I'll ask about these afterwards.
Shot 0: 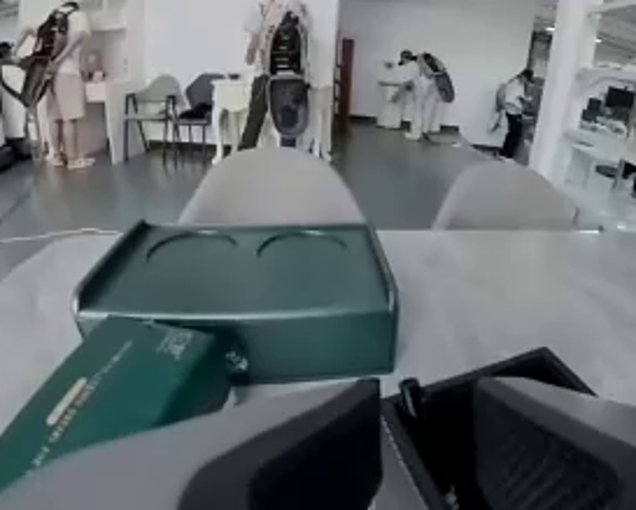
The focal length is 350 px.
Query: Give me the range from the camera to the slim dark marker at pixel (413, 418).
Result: Close to 0.15 m.
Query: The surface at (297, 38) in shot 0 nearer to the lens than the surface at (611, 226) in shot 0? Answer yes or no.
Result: No
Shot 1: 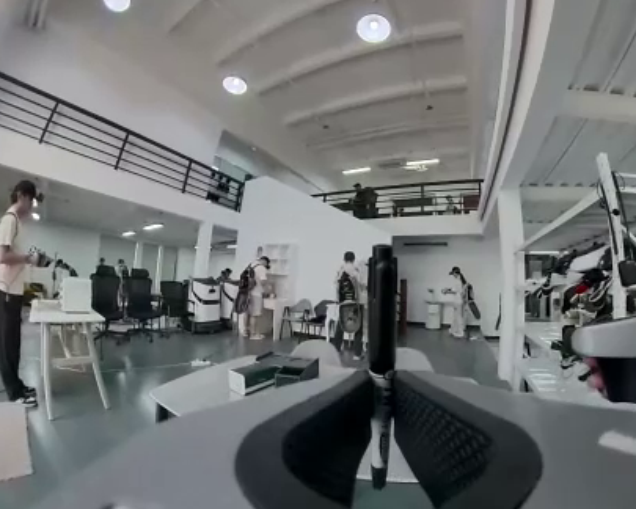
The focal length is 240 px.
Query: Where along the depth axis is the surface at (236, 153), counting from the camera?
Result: Estimated at 7.01 m.
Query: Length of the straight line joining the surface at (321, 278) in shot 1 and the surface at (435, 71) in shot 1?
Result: About 5.67 m, straight-line.
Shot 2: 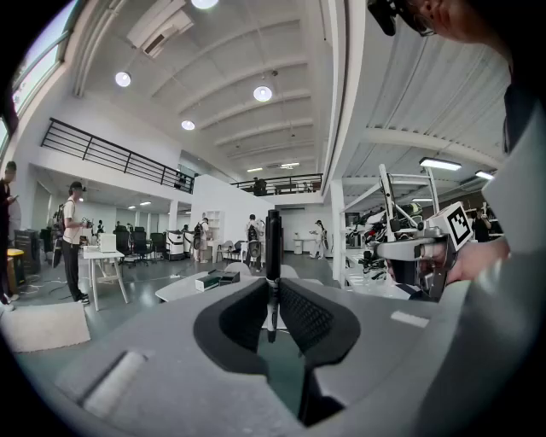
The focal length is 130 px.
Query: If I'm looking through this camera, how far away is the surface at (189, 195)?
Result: Close to 5.58 m.
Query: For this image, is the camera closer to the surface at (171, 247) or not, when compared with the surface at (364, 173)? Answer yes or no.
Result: No
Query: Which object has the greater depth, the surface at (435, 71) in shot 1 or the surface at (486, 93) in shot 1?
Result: Probably the surface at (435, 71) in shot 1.
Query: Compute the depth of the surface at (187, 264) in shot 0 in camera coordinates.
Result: It's 0.34 m away.
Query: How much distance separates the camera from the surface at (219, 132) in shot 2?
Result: About 6.01 m from the camera.
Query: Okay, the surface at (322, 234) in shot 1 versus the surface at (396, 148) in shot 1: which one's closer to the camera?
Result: It's the surface at (322, 234) in shot 1.
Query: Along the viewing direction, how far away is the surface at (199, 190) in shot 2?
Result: It's about 5.52 m away.
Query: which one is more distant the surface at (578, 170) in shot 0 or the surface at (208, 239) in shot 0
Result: The farther one is the surface at (578, 170) in shot 0.
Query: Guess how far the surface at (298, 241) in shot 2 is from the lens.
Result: Depth: 6.12 m.
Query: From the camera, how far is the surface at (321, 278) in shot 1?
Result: 4.87 m from the camera.
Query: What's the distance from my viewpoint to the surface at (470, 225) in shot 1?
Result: The depth is 4.73 m.
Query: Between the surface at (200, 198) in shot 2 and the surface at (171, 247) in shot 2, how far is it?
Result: Close to 2.52 m.
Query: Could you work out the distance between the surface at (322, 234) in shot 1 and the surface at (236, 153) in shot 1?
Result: ~4.21 m
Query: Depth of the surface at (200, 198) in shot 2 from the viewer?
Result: 5.41 m, roughly.
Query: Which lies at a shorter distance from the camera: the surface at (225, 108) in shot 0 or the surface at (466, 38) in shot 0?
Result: The surface at (225, 108) in shot 0 sits closer.
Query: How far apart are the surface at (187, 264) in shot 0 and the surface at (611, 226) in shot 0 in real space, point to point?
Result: Close to 2.18 m.
